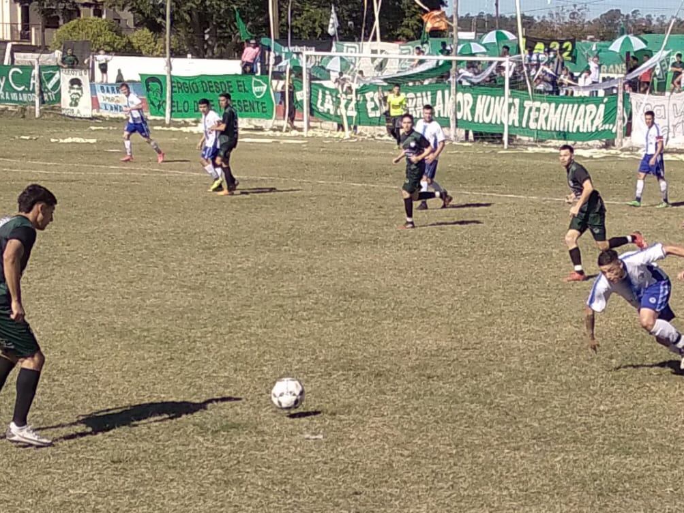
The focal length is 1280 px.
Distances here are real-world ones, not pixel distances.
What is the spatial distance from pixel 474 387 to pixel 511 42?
4849 centimetres

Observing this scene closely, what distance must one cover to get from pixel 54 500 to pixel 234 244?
35.3 feet

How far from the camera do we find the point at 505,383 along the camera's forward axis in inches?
427

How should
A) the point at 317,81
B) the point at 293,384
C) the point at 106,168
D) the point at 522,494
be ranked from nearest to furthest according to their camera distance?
the point at 522,494 → the point at 293,384 → the point at 106,168 → the point at 317,81

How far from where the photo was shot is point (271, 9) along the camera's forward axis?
51.0m

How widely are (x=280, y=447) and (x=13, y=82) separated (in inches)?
1793

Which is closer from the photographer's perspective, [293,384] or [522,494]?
[522,494]

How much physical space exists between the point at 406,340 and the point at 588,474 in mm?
4133

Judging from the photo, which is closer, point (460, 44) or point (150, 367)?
point (150, 367)

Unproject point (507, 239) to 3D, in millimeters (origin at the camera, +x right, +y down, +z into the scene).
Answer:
(2470, -260, 19197)

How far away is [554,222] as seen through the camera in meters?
21.3

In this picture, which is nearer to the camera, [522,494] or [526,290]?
[522,494]

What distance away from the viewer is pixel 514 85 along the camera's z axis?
42464 millimetres

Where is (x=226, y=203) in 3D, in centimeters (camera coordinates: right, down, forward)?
(-212, -97, 2333)

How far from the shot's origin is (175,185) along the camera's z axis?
26213 mm

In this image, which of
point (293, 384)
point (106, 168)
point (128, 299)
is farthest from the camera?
point (106, 168)

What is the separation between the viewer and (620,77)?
38.0m

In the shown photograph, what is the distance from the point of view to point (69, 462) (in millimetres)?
8464

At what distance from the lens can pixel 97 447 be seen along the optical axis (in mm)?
8798

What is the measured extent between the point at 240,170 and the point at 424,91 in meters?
12.6

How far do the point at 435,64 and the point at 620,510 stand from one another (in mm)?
34678

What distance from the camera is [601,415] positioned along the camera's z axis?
9.89 m

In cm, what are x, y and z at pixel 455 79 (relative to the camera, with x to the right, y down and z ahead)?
(342, -536, 3889)
